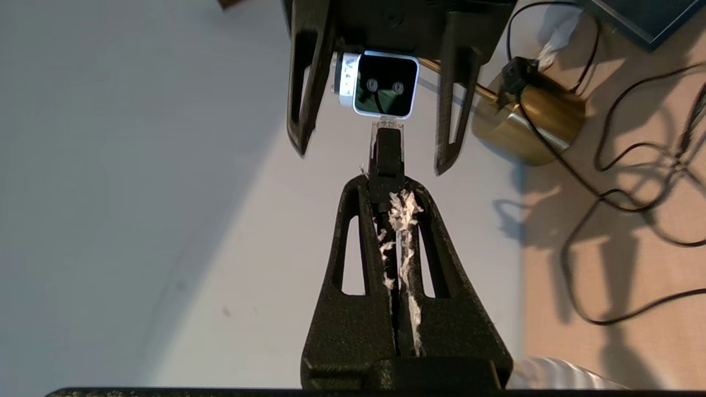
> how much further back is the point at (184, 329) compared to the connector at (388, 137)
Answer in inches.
7.0 inches.
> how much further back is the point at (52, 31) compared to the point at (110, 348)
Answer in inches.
3.8 inches.
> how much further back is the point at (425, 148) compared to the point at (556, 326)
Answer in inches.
4.4 inches.
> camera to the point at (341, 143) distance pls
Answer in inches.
17.2 inches.
